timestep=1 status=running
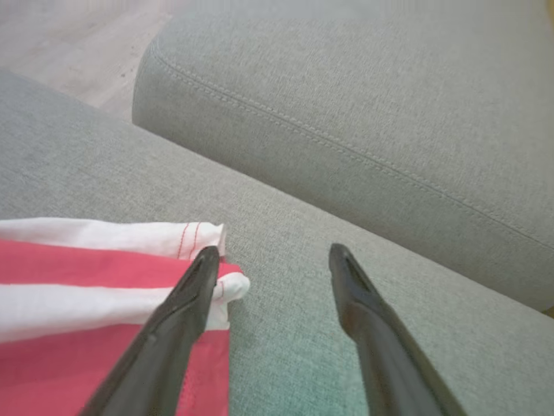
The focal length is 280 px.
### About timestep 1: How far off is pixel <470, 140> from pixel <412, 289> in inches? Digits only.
7.6

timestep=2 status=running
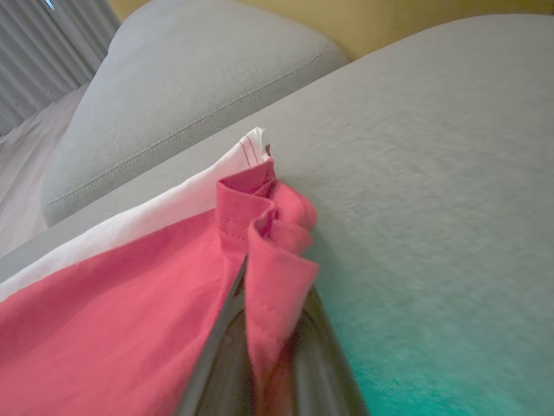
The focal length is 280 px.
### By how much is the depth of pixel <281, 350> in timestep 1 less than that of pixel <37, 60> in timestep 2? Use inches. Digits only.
100.9

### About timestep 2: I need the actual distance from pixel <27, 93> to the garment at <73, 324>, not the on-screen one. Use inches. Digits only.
149.1

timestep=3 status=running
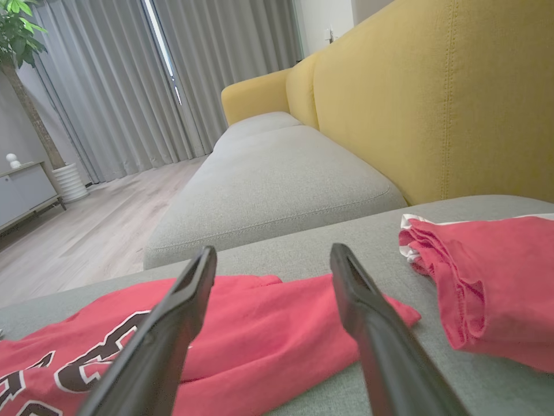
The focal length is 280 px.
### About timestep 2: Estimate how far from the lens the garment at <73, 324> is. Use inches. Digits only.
5.1

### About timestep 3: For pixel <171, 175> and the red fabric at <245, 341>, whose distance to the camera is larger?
pixel <171, 175>

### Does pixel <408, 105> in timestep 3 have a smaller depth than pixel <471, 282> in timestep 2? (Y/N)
N

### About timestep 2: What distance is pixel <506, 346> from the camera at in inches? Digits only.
3.5

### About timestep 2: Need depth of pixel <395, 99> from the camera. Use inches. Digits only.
8.3

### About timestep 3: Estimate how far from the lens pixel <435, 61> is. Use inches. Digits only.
18.1

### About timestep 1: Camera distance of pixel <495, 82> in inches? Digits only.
13.4

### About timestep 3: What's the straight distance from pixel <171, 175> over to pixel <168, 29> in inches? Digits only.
62.2

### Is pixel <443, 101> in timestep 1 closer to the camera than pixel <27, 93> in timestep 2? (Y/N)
Y

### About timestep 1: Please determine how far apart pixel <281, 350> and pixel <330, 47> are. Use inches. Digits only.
11.8

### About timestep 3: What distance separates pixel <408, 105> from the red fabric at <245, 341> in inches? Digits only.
20.5

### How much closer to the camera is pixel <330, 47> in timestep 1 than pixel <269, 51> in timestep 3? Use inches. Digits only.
115.9

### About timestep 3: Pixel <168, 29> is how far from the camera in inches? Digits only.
122.8

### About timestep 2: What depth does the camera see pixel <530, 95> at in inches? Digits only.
6.7

